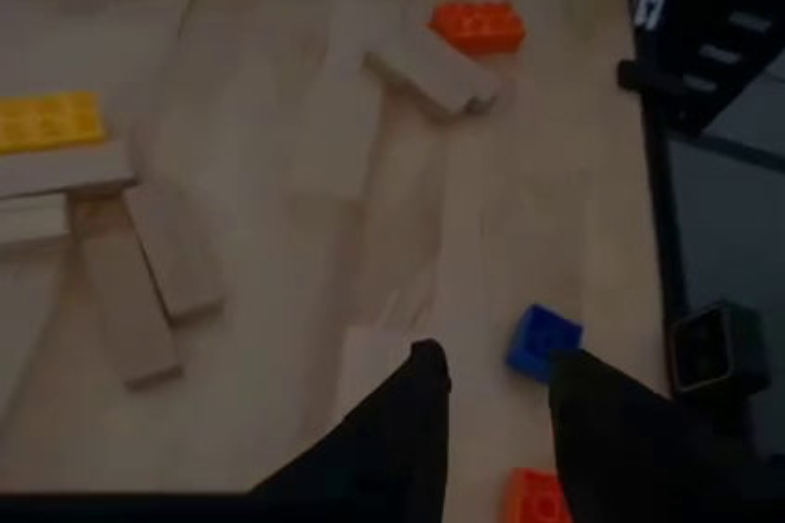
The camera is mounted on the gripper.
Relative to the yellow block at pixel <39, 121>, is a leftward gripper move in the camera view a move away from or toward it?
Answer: toward
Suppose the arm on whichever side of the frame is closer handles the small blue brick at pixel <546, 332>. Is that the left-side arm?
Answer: no
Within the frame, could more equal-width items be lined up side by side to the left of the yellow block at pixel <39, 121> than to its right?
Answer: no
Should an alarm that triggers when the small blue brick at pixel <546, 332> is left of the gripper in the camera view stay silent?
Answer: yes
